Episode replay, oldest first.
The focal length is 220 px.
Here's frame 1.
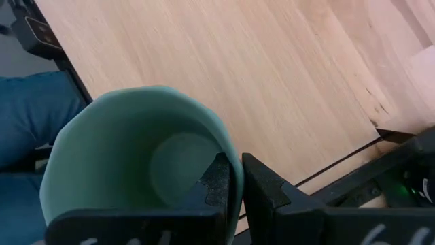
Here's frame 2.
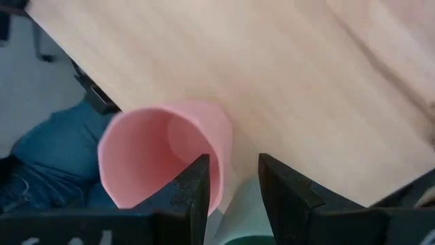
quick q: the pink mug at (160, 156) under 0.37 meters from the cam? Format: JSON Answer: {"estimate": true}
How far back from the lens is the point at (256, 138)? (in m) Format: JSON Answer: {"estimate_m": 0.219}
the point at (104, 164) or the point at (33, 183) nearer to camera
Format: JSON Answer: {"estimate": "point at (104, 164)"}
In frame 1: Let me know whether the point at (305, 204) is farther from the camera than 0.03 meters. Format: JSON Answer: {"estimate": true}
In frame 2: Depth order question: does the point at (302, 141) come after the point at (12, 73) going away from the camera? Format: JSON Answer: {"estimate": false}
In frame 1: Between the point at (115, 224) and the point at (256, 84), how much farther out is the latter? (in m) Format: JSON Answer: {"estimate_m": 0.147}
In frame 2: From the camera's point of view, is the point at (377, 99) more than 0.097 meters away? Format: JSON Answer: {"estimate": true}
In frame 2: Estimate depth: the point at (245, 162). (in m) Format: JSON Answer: {"estimate_m": 0.227}
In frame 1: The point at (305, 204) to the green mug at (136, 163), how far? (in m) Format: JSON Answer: {"estimate_m": 0.123}
